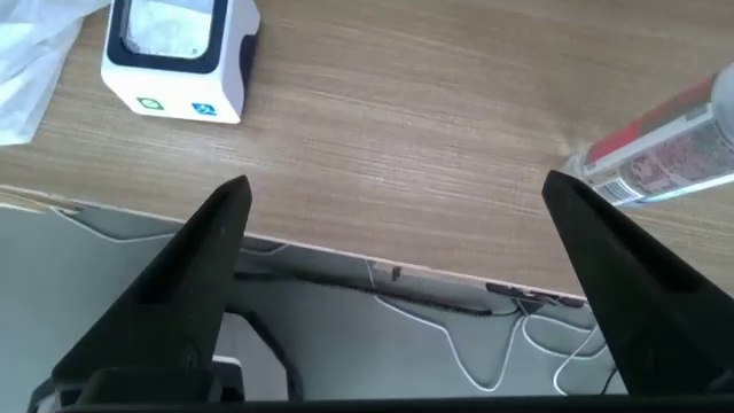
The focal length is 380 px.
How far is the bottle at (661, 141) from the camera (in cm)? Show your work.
True size: about 5.6 cm
Edge pixels: (645, 113), (690, 192)
Apparent size = sqrt((690 - 645)^2 + (192 - 113)^2) = 91 px
Distance = focal length * true size / apparent size = 380 * 5.6 / 91 = 23.4 cm
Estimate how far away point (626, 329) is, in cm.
8.1
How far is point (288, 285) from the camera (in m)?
1.00
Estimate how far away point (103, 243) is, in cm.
100.0
